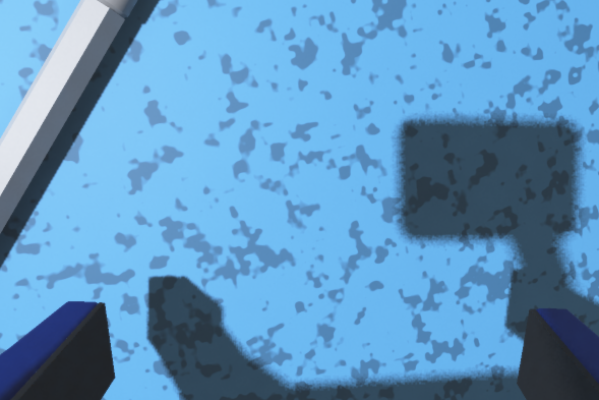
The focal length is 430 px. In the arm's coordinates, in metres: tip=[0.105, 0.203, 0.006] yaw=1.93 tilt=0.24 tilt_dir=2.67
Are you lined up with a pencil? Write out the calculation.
Pencil: at (44, 112)
Spot straight below the gripper: (298, 290)
Offset right in the picture ~ -0.065 m
Offset up in the picture ~ 0.052 m
Picture right, in the arm's axes = (cos(yaw), sin(yaw)) = (cos(1.93), sin(1.93)) = (-0.352, 0.936)
Picture up, in the arm's axes = (-sin(yaw), cos(yaw)) = (-0.936, -0.352)
Move = offset right * picture right + offset up * picture up = -0.065 * (-0.352, 0.936) + 0.052 * (-0.936, -0.352) = (-0.026, -0.079) m
New position = tip + move = (0.105, 0.203) + (-0.026, -0.079) = (0.079, 0.124) m
Distance to move = sqrt((-0.026)**2 + (-0.079)**2) = 0.083 m
Lined up (within 0.02 m)? 0.083 >= 0.02, so no
